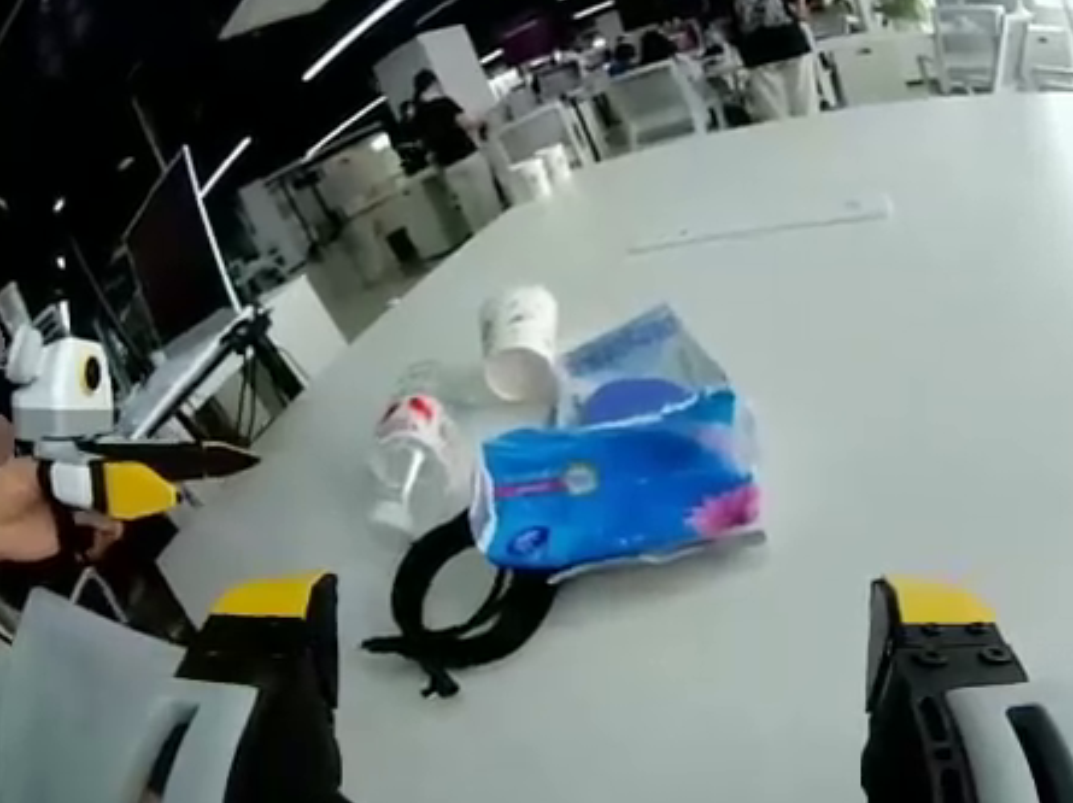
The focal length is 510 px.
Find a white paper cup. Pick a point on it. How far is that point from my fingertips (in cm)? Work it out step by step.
Where the fingertips would meet: at (637, 568), depth ≈ 12.8 cm
White paper cup: at (519, 317), depth ≈ 40.1 cm
Forward = object depth - fingertip depth = 40.1 - 12.8 = 27.3 cm
Right of the fingertips ≈ -7.2 cm
Down from the fingertips ≈ -9.0 cm
Distance = sqrt(forward^2 + right^2 + down^2) = sqrt(27.3^2 + (-7.2)^2 + (-9.0)^2) = 29.6 cm
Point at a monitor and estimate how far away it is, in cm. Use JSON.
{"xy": [172, 244], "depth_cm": 52.6}
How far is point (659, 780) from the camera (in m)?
0.144
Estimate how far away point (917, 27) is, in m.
2.207
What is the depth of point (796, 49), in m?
2.132
